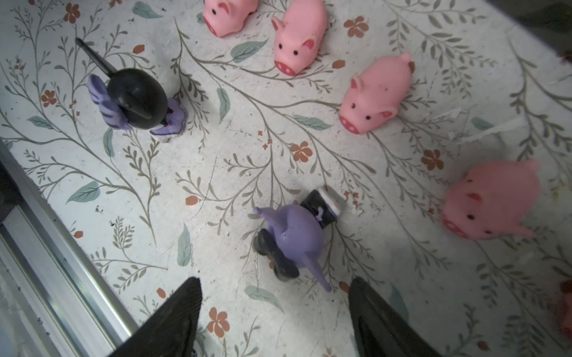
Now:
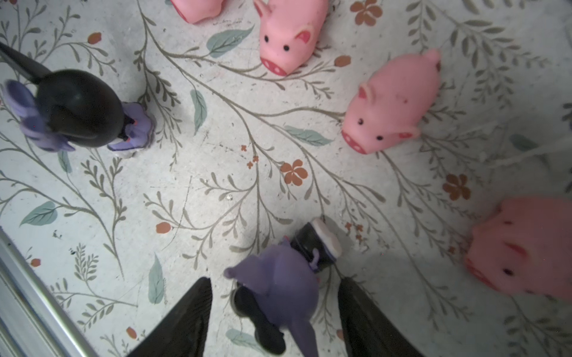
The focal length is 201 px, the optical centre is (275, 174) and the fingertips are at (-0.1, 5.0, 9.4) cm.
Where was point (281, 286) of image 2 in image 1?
[294, 227]
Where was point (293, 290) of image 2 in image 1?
[304, 231]
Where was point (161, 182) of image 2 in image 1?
[191, 163]
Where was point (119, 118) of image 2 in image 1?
[165, 106]
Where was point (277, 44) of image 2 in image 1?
[289, 50]
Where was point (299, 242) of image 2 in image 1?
[307, 203]
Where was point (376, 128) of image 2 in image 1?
[365, 109]
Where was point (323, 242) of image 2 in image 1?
[326, 202]
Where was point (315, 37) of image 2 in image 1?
[317, 45]
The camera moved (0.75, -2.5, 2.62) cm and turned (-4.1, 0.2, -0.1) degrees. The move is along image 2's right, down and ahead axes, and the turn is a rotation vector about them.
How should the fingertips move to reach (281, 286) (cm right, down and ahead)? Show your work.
Match in image 1: (294, 227)
Lens distortion: small
Without the rotation = (294, 227) rotated by (4.1, -0.2, 0.1) degrees = (293, 212)
Disparity in y = 212 − 286 = -74 px
Pixels from centre = 212 − 174 = 38 px
Depth = (focal length × move down − pixels from centre × move ahead) / disparity = (201 × (-2.5) − 38 × 2.62) / (-74) = (-502.5 − 99.56) / (-74) = -602.06 / (-74) = 8.1 cm
Right of the camera ≈ 0.2 cm
Down from the camera ≈ 4.3 cm
From the fingertips = (right, down, depth) − fingertips = (0.2, 4.3, 8.1) − (-0.1, 5.0, 9.4) = (0.3, -0.7, -1.3) cm
Between the fingers? maybe
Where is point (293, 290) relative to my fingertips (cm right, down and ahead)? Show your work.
Match in image 1: (304, 231)
Lens distortion: small
Without the rotation = (304, 231) rotated by (4.1, -0.2, 0.1) degrees = (303, 216)
Disparity in y = 216 − 290 = -74 px
Pixels from centre = 216 − 174 = 42 px
Depth = (focal length × move down − pixels from centre × move ahead) / disparity = (201 × (-2.5) − 42 × 2.62) / (-74) = (-502.5 − 110.04) / (-74) = -612.54 / (-74) = 8.3 cm
Right of the camera ≈ 0.7 cm
Down from the camera ≈ 4.5 cm
From the fingertips = (right, down, depth) − fingertips = (0.7, 4.5, 8.3) − (-0.1, 5.0, 9.4) = (0.8, -0.5, -1.1) cm
Between the fingers? yes
